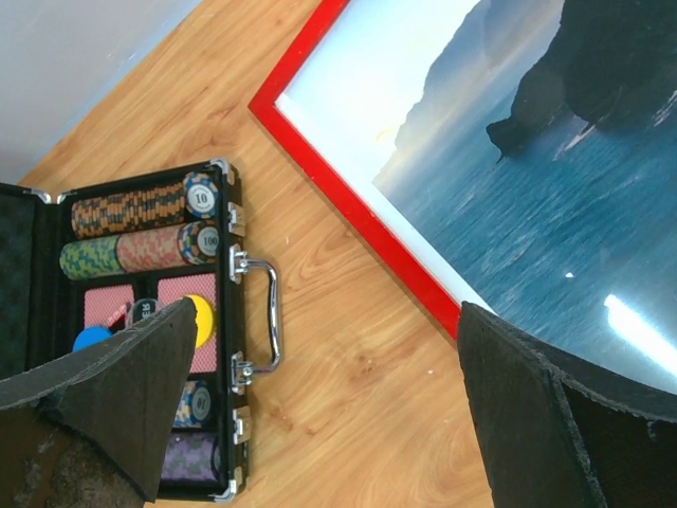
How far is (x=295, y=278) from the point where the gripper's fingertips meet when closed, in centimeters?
27.6

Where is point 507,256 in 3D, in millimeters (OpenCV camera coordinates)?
(130, 2, 356)

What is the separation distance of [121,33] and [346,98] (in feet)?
0.909

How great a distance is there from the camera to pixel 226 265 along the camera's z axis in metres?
0.403

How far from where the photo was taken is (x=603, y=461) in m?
0.072

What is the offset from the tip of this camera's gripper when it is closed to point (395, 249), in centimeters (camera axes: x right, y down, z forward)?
(5.2, -2.3, 23.8)

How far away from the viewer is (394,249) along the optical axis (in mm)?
388

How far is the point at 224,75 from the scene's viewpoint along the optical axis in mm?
488

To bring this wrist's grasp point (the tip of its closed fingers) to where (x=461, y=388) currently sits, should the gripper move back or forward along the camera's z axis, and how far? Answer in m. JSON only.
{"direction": "forward", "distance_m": 0.215}

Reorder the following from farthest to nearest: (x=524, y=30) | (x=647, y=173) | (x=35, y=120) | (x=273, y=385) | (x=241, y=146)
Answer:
(x=35, y=120)
(x=241, y=146)
(x=273, y=385)
(x=524, y=30)
(x=647, y=173)

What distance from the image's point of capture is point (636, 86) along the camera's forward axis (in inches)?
12.19

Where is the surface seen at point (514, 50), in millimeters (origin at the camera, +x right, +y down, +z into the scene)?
(131, -152, 344)

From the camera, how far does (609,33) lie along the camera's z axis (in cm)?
31.7

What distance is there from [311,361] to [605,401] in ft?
1.126

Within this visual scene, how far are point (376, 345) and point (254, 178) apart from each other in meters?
0.203

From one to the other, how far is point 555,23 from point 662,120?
100 millimetres

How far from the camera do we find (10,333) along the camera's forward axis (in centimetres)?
43.8

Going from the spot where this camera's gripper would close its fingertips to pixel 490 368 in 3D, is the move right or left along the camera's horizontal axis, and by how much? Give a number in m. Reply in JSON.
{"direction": "right", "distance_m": 0.044}

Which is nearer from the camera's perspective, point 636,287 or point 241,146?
point 636,287

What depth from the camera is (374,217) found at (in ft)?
1.308

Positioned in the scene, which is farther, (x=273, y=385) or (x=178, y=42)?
(x=178, y=42)

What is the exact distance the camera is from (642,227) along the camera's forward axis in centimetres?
31.0

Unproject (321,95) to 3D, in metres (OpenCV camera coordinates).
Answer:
(-0.017, -0.150, 0.435)

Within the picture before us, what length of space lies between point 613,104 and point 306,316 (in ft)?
0.940

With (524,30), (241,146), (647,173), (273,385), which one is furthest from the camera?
(241,146)

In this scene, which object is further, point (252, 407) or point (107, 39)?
point (107, 39)

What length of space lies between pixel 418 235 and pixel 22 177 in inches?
19.32
